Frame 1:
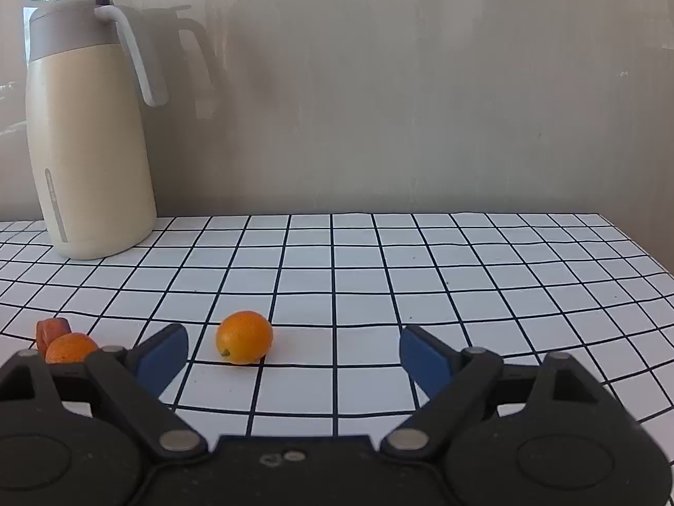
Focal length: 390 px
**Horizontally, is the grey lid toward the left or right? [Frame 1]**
left

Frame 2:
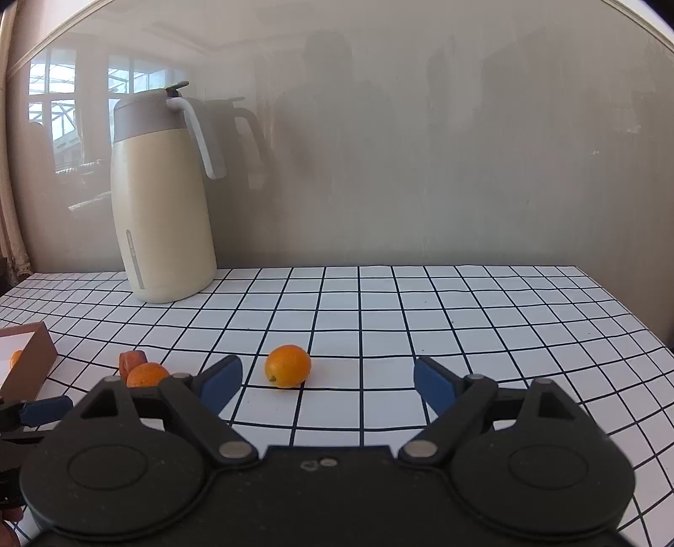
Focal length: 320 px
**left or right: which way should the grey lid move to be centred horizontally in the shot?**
right

